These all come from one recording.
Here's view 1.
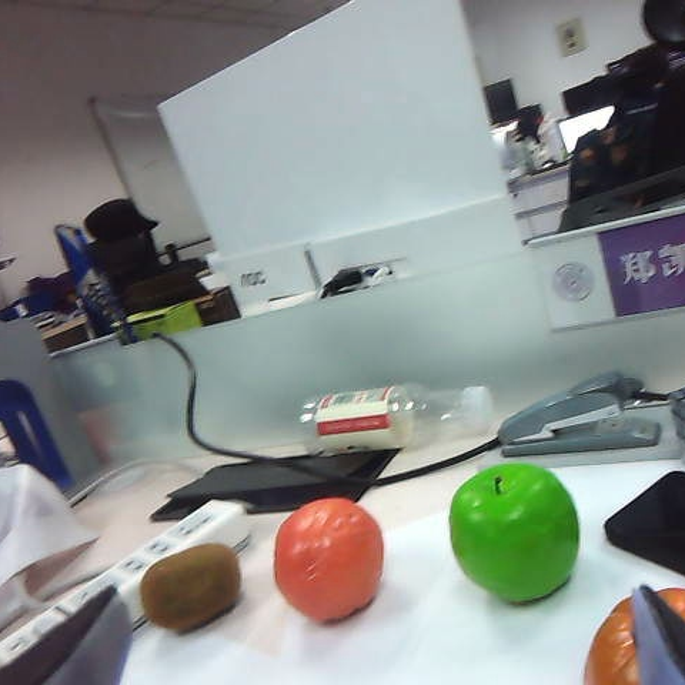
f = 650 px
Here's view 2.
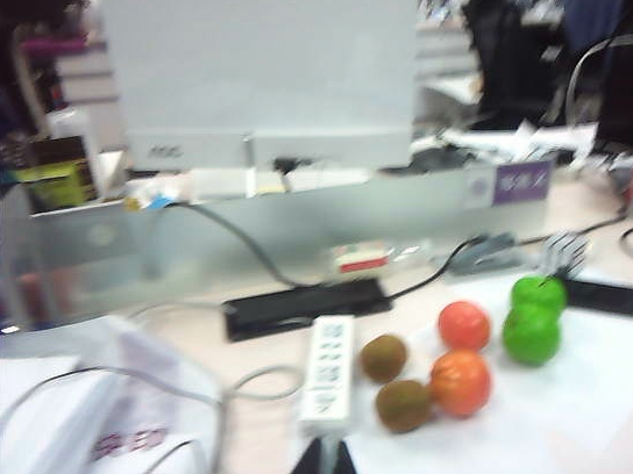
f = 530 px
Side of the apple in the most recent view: right.
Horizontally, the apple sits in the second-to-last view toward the right.
